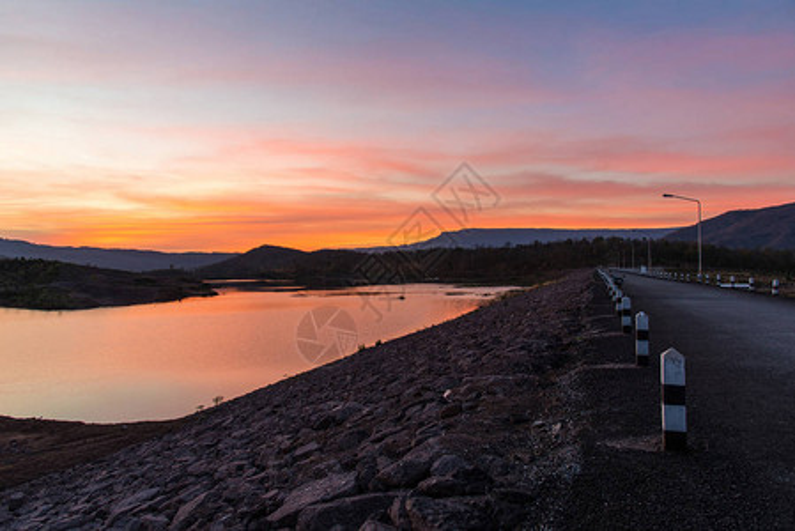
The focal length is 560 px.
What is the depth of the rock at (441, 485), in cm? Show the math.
Opposite edges: (416, 488), (467, 486)
Actual span: about 38.0 cm
Span in the image = sqrt((467 - 416)^2 + (488 - 486)^2) = 51 px
Distance = focal length * actual span / span in the image = 560 * 38.0 / 51 = 417.3 cm
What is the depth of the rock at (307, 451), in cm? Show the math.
Opposite edges: (292, 457), (319, 444)
Actual span: about 38.4 cm
Span in the image = sqrt((319 - 292)^2 + (457 - 444)^2) = 30 px
Distance = focal length * actual span / span in the image = 560 * 38.4 / 30 = 716.8 cm
